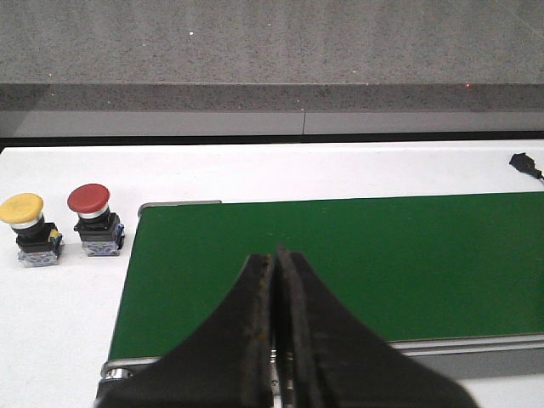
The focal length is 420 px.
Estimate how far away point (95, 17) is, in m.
0.677
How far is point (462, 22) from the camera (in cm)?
69.4
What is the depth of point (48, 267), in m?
0.435
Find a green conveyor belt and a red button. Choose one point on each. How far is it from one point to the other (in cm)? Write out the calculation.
Green conveyor belt: at (448, 265), depth: about 35.8 cm
Red button: at (87, 199), depth: about 40.5 cm
Offset in the image plane: about 33.3 cm
Depth offset = 40.5 - 35.8 = 4.7 cm
Total distance = sqrt(offset in the image plane^2 + depth offset^2) = sqrt(33.3^2 + 4.7^2) = 33.6 cm
